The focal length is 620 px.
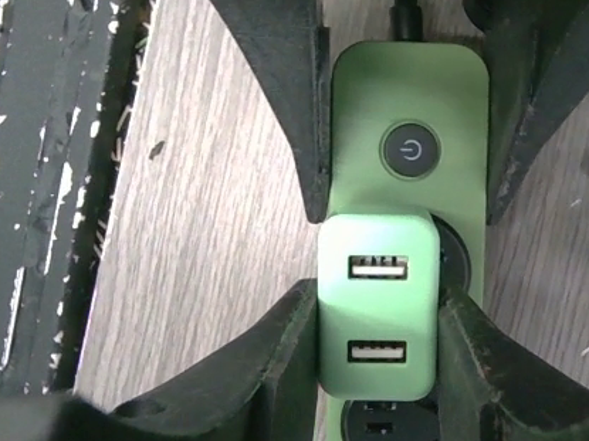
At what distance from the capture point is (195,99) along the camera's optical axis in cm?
22.3

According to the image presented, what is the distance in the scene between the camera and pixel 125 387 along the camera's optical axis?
0.23m

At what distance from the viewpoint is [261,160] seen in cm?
21.9

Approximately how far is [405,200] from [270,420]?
96 mm

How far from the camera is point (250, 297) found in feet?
0.73

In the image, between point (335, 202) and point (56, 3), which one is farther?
point (56, 3)

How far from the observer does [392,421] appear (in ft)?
0.53

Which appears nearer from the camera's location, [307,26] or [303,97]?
[307,26]

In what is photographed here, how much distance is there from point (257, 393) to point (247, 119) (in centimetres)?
14.8

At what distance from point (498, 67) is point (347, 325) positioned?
0.08 meters

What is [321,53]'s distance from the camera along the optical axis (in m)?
0.14

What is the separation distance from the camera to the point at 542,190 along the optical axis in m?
0.20

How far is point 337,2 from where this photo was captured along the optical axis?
210 mm

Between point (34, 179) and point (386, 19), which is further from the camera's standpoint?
point (34, 179)

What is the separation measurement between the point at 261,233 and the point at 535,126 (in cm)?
10.7

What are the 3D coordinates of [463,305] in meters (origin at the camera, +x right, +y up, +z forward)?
(0.034, -0.017, 0.120)

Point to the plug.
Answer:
[376,306]

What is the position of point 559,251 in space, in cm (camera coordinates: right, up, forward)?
(8.9, -1.1, 19.6)
